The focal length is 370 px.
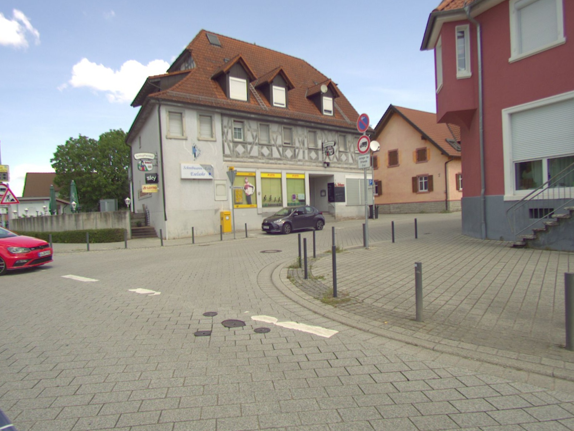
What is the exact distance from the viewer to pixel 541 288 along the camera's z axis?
20.1 ft

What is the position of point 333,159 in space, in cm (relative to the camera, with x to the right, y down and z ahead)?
(350, -411, 2809)

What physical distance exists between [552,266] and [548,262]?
1.73ft

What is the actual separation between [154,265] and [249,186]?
43.6ft

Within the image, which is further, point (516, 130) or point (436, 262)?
point (516, 130)

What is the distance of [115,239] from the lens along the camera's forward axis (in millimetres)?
19289

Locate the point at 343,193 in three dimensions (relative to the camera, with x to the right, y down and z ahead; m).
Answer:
(4.28, -1.68, 28.44)

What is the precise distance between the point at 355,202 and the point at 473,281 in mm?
22774

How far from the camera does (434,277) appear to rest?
287 inches

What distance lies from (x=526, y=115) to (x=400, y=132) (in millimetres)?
25959

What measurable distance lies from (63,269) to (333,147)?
2171 centimetres

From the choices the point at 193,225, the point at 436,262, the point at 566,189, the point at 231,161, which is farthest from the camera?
the point at 231,161

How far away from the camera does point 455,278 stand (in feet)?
23.7

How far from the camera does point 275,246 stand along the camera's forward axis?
567 inches

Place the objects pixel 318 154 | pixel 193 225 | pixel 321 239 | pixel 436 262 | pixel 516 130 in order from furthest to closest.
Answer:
pixel 318 154, pixel 193 225, pixel 321 239, pixel 516 130, pixel 436 262

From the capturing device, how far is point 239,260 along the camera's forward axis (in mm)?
10778

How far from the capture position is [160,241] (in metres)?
19.2

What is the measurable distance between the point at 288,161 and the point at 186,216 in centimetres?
845

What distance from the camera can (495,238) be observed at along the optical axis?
12.3 metres

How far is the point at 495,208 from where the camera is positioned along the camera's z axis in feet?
40.3

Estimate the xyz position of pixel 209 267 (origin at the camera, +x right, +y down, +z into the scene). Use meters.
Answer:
(-2.03, 1.33, 9.52)

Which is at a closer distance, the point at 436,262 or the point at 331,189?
the point at 436,262

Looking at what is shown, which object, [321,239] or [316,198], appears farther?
[316,198]
